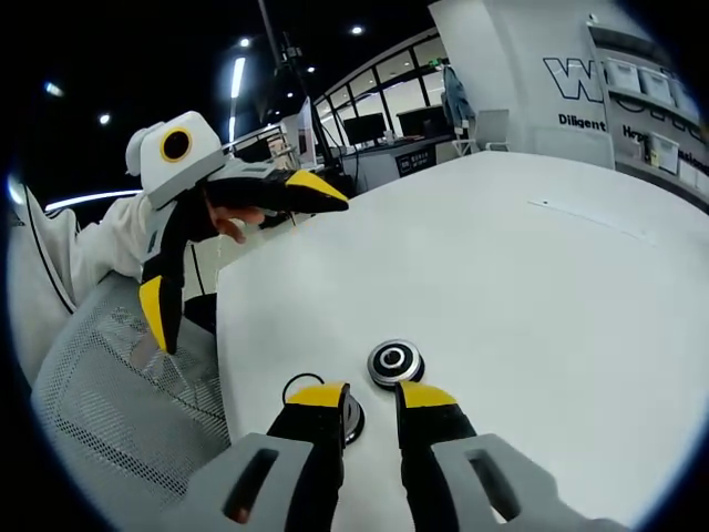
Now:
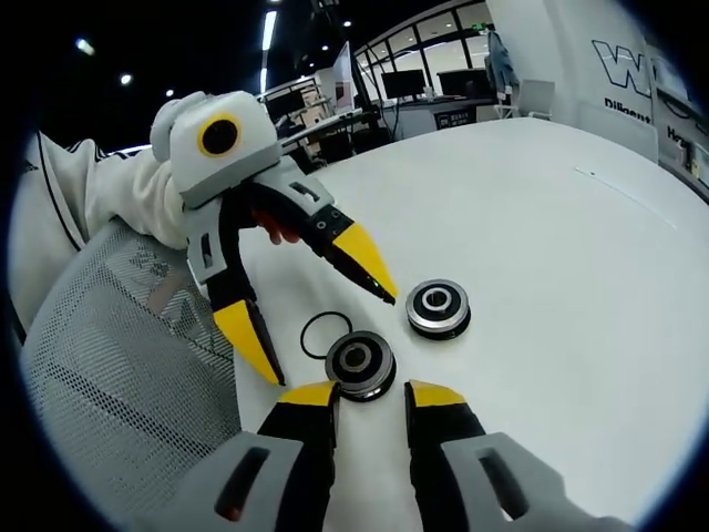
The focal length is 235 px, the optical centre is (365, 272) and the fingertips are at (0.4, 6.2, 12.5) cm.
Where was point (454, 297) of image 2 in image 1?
[407, 354]
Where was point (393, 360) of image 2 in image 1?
[361, 410]
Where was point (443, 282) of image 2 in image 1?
[398, 341]
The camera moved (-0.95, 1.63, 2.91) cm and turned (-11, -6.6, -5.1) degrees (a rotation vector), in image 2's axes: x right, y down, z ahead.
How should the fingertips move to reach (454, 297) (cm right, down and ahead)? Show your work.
In image 1: (407, 354)
Lens distortion: too large to triangulate
Depth ≈ 14.3 cm
Right of the camera ≈ 5.7 cm
Down from the camera ≈ 1.6 cm
From the fingertips = (right, down, depth) - fingertips = (5.7, 1.6, 14.3) - (0.4, 6.2, 12.5) = (5.3, -4.6, 1.8) cm
If I closed now, would that point be between the fingertips? no
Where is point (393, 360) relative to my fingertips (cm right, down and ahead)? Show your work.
In image 1: (361, 410)
Lens distortion: too large to triangulate
Depth ≈ 13.2 cm
Right of the camera ≈ 1.7 cm
Down from the camera ≈ 5.2 cm
From the fingertips = (right, down, depth) - fingertips = (1.7, 5.2, 13.2) - (0.4, 6.2, 12.5) = (1.3, -1.0, 0.7) cm
If I closed now, would that point be between the fingertips? maybe
